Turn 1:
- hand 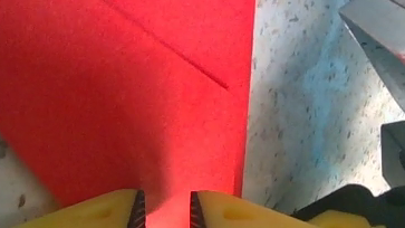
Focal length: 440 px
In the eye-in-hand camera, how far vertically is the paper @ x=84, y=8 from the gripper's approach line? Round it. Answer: 5 cm up in the tool frame.
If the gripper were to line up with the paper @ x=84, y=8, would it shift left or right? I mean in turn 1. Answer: Hmm, left.
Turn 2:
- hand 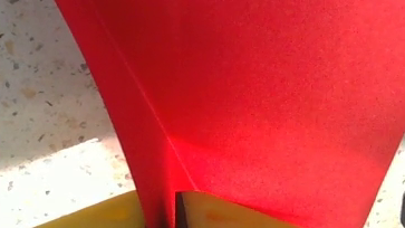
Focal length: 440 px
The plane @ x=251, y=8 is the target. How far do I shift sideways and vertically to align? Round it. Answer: Adjust 2 cm right and 4 cm up.
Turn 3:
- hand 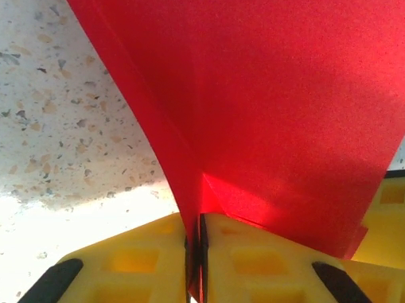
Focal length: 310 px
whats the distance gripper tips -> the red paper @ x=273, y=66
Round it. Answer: 5 cm away.
